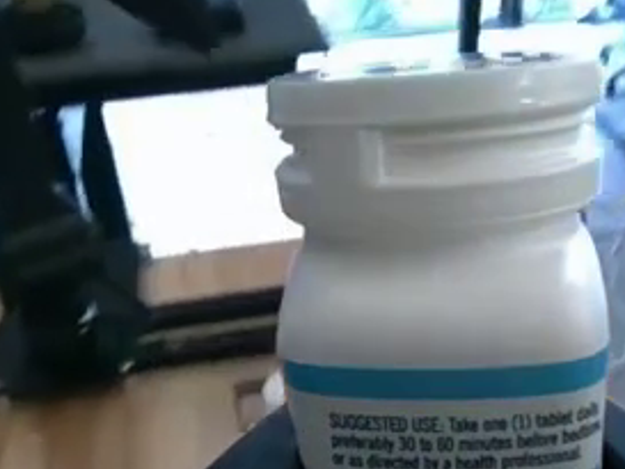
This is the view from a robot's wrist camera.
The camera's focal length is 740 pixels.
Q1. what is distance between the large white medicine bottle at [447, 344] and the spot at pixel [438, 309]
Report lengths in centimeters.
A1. About 0.3 centimeters

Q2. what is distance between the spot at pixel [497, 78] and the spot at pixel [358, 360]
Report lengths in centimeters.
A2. About 3.0 centimeters

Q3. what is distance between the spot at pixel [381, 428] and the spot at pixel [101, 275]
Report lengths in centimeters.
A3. About 61.8 centimeters

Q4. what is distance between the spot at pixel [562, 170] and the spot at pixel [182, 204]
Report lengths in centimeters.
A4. About 250.9 centimeters

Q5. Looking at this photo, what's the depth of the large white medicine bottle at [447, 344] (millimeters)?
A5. About 71 millimeters

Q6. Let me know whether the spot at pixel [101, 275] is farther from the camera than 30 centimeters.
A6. Yes

